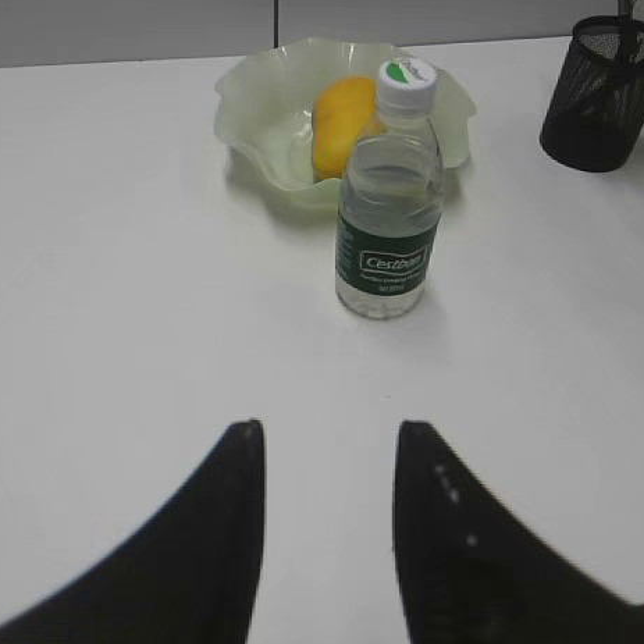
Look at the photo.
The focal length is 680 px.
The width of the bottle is 5.7 cm.
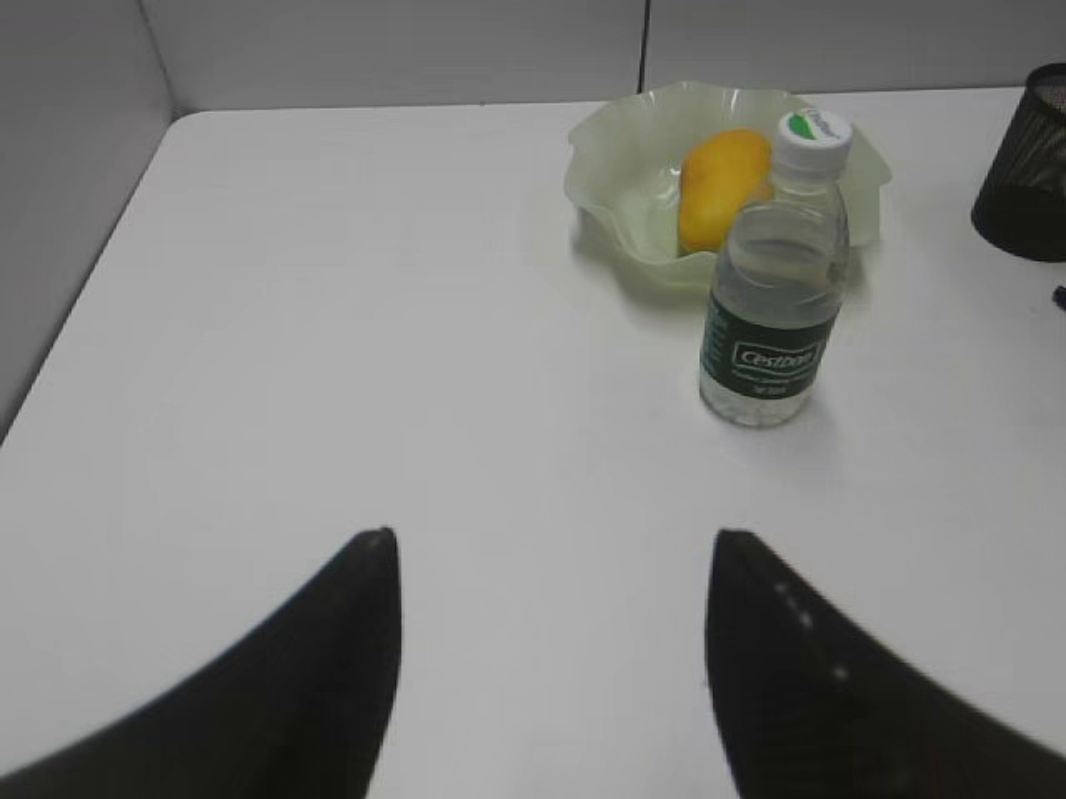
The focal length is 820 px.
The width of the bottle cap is 2.9 cm.
